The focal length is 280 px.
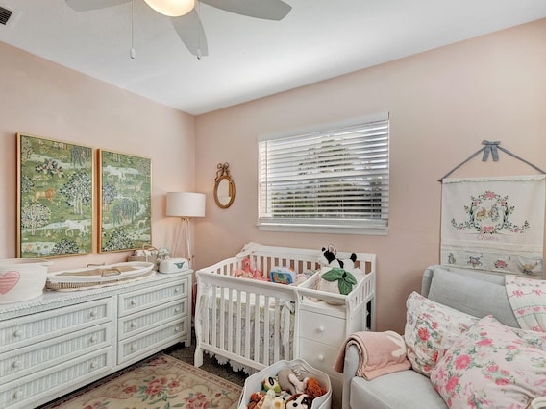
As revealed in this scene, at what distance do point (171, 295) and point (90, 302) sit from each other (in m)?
0.69

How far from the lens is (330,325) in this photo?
5.86ft

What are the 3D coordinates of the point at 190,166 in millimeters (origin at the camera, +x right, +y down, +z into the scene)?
(-1006, -467, 3447)

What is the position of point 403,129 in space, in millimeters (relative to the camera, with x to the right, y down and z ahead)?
(1017, -588, 2128)

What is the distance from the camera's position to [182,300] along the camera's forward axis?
8.90 ft

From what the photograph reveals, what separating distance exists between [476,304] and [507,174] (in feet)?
2.88

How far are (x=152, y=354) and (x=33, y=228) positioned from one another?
1420mm

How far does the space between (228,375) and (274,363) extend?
545 millimetres

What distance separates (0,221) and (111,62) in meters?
1.44

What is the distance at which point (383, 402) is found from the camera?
49.8 inches

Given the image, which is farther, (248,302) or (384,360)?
(248,302)

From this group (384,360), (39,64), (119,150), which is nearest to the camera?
(384,360)

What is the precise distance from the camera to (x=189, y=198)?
2.95m

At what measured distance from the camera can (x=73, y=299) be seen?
6.47 feet

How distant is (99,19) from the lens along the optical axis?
5.75ft

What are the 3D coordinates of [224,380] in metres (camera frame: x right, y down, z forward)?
(-0.38, 1.38, 2.18)

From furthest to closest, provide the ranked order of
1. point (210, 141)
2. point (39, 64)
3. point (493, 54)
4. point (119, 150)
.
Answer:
point (210, 141), point (119, 150), point (39, 64), point (493, 54)

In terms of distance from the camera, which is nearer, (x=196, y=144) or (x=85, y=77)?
(x=85, y=77)

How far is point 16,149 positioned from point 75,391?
1.83 metres

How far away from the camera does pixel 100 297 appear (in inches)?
83.6

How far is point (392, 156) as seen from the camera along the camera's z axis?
217cm

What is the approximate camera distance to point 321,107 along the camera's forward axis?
253 cm
